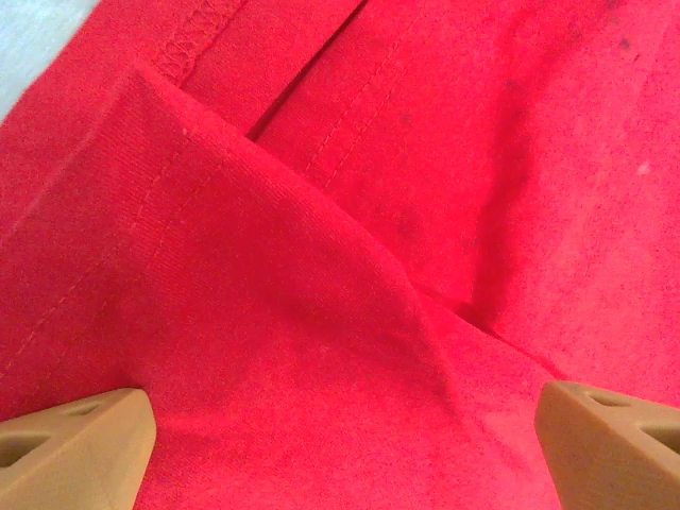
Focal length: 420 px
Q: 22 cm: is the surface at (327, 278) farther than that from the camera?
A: No.
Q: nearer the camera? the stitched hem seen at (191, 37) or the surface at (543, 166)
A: stitched hem seen at (191, 37)
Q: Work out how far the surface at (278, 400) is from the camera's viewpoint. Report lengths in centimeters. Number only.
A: 11
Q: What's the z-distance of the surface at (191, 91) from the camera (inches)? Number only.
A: 4
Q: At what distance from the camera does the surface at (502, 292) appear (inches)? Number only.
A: 5
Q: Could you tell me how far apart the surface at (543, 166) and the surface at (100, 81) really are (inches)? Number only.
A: 4
